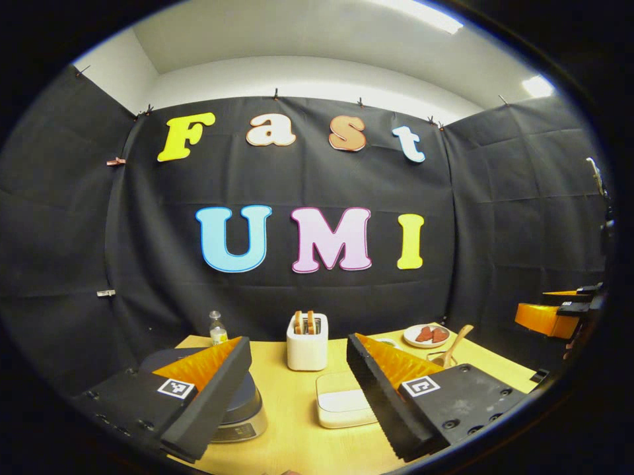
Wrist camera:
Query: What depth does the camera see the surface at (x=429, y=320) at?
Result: 844 millimetres.
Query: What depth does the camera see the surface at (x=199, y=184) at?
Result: 828 millimetres.
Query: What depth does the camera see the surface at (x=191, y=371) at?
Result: 71 millimetres.
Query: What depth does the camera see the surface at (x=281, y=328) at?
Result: 823 millimetres.
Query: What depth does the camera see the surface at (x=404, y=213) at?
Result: 916 millimetres.
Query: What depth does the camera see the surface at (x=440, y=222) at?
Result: 906 millimetres.
